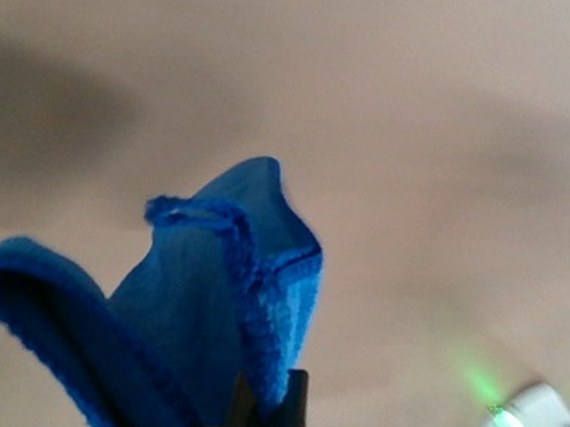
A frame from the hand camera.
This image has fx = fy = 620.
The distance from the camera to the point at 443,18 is twenty-one inches.
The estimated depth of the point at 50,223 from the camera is nineteen inches.
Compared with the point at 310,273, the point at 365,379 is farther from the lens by twenty-four inches.
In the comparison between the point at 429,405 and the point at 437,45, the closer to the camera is the point at 437,45.
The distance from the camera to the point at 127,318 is eleven inches.
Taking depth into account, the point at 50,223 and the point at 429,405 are twenty-nine inches apart.
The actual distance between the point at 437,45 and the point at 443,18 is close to one inch.
